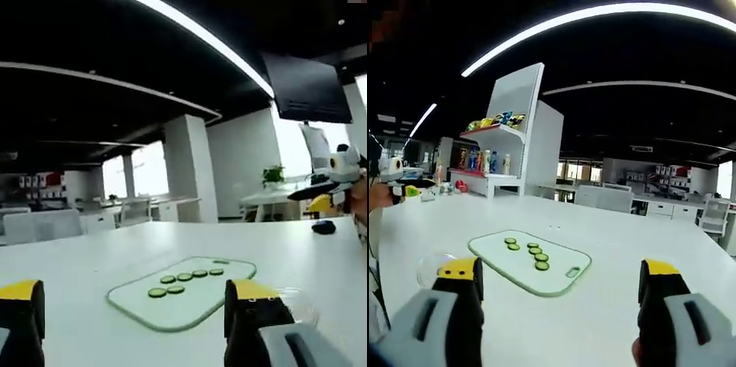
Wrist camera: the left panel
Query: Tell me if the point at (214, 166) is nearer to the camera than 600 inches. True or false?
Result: True
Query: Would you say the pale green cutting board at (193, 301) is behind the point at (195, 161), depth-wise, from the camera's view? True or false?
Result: False
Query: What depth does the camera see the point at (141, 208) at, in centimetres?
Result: Its depth is about 295.4 centimetres.
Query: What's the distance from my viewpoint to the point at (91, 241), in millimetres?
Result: Maybe 876 millimetres.
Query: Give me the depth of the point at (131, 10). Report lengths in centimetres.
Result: Maybe 176.9 centimetres.
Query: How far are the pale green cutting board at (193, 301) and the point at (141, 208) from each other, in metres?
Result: I'd say 2.706 metres.
